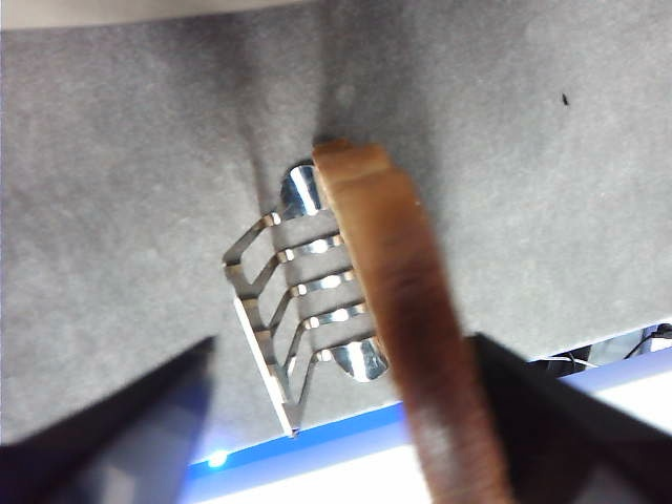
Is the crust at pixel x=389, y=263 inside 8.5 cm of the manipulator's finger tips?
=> yes
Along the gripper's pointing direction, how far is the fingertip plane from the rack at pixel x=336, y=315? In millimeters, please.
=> The rack at pixel x=336, y=315: 103 mm.
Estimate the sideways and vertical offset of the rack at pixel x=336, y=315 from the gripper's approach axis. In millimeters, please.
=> It's 4 mm to the left and 44 mm down.
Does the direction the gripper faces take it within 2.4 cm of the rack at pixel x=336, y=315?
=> no
